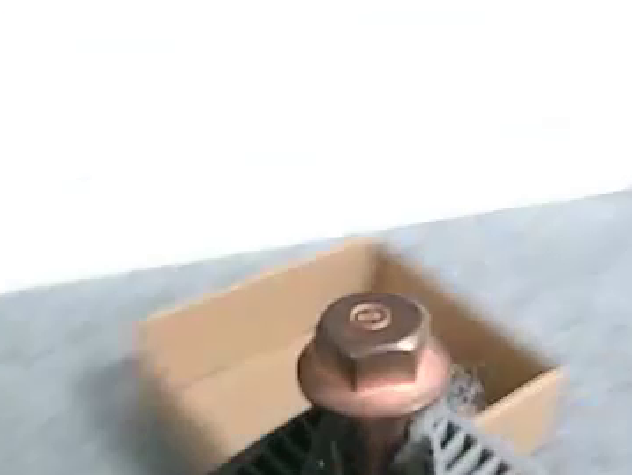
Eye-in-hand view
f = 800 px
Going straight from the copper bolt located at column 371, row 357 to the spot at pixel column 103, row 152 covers 40 cm.
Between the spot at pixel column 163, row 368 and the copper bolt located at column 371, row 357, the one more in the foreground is the copper bolt located at column 371, row 357.
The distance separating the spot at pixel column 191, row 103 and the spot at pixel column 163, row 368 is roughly 17 cm.
